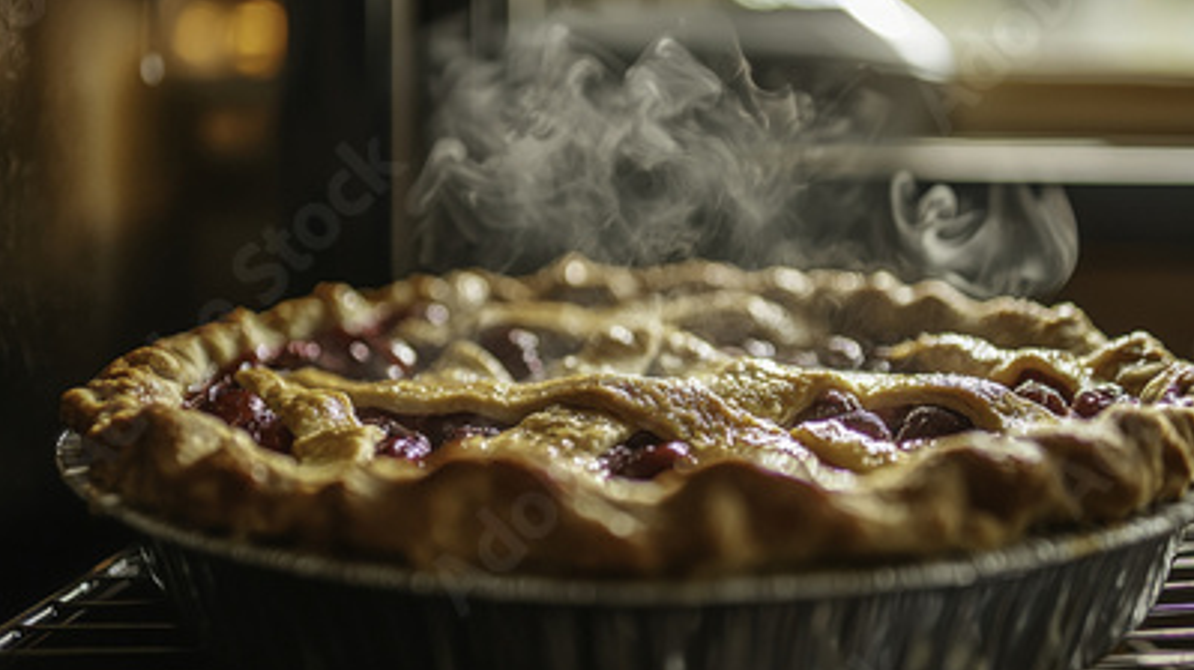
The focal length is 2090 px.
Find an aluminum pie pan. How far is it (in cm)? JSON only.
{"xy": [668, 632], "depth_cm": 38.0}
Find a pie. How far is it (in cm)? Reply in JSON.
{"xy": [647, 420], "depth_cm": 45.9}
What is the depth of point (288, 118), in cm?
67.9
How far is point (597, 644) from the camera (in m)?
0.381
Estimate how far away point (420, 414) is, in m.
0.489
